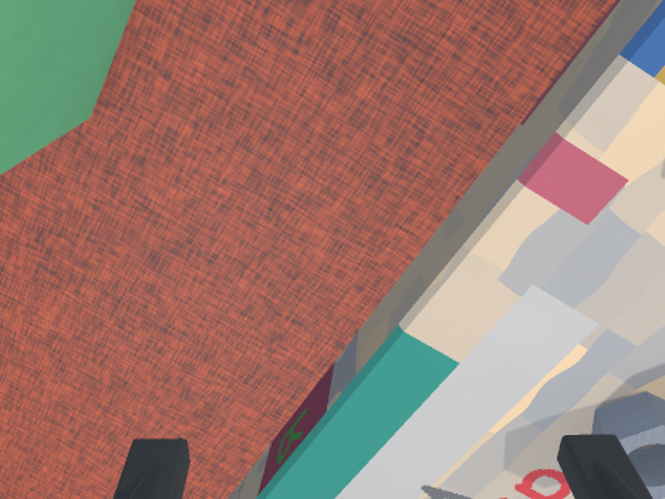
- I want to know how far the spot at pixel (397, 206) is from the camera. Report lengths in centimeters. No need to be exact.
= 86
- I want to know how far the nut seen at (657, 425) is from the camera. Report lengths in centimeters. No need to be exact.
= 17
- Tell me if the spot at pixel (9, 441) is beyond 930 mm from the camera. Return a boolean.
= True
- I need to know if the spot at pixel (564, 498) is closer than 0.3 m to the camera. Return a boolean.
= True
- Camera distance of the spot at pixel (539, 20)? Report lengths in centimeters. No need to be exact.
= 73
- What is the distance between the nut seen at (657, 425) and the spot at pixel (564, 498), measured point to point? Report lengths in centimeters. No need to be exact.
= 5
